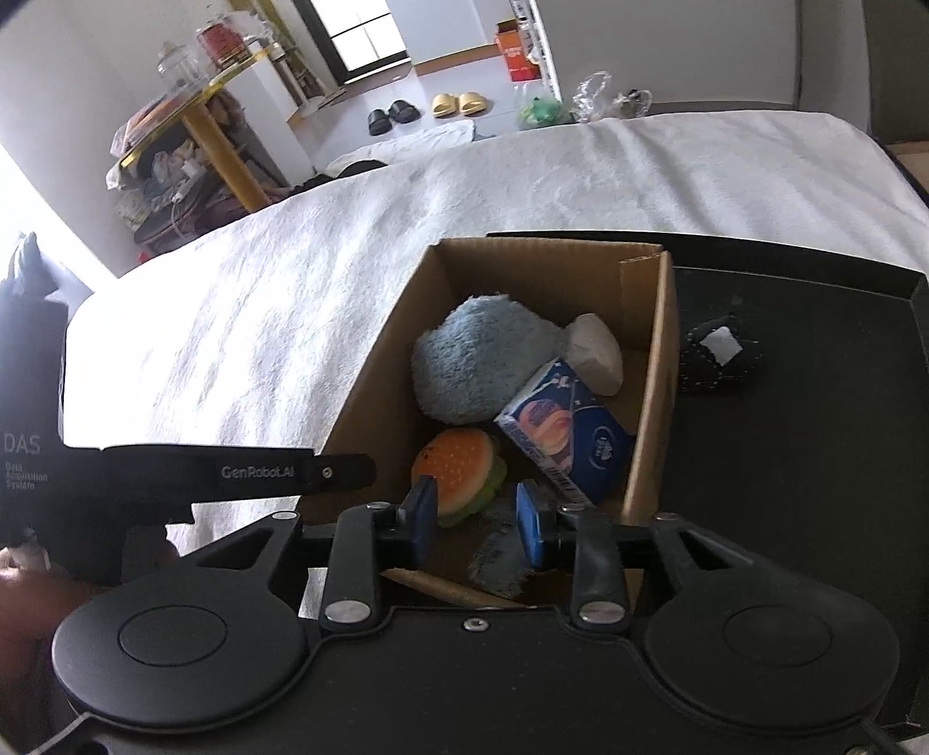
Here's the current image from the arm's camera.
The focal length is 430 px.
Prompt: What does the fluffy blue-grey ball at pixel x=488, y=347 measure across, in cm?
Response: 5.6 cm

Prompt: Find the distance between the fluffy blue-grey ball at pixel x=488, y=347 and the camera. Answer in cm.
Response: 22.6 cm

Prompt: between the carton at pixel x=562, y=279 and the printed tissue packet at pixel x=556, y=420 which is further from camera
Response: the carton

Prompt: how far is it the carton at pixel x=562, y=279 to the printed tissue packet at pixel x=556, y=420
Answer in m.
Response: 0.092 m

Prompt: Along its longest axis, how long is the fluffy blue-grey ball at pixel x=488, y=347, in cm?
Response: 8.3 cm

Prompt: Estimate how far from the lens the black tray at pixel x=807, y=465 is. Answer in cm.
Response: 21.0 cm

